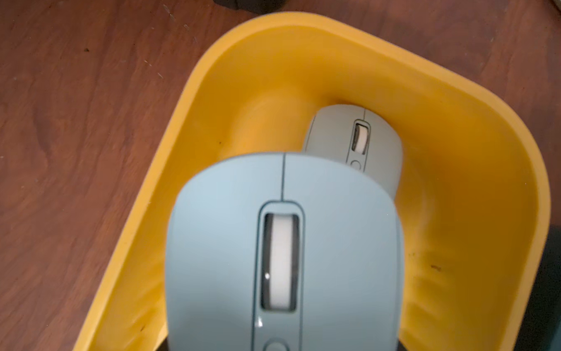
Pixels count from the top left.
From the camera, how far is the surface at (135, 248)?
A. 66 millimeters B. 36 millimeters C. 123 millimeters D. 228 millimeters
C. 123 millimeters
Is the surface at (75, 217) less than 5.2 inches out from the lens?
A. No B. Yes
A. No
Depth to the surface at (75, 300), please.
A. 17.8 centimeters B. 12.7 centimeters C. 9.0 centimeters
A. 17.8 centimeters
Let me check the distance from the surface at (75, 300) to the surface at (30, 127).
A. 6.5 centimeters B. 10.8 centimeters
B. 10.8 centimeters
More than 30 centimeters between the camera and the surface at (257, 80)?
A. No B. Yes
A. No
